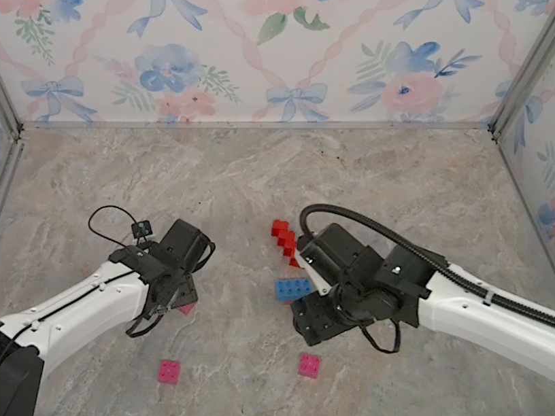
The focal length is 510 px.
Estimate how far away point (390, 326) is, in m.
0.921
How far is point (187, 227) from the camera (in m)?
0.723
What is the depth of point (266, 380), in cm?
86.1
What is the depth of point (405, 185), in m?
1.127
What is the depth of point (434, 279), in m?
0.548
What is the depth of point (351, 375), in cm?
86.6
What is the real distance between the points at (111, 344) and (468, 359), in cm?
62.6
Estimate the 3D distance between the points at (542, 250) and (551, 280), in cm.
8.5
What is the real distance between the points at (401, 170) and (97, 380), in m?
0.768
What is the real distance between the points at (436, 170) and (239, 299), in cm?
55.1
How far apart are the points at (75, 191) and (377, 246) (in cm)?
65.2
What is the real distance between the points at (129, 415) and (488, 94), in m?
1.046
